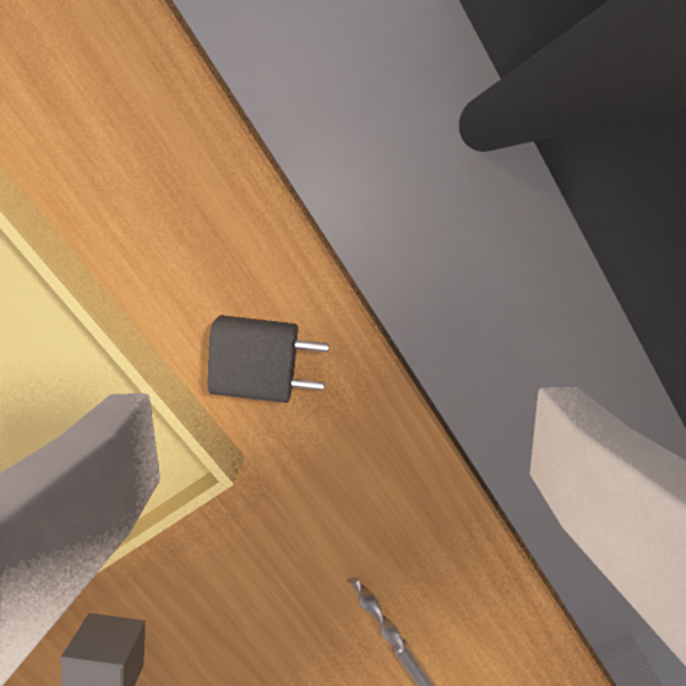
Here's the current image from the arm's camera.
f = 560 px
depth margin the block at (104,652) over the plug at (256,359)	4.6 centimeters
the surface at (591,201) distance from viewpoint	85.5 centimeters
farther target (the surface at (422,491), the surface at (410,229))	The surface at (410,229)
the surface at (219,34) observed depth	91.7 centimeters
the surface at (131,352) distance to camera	25.1 centimeters
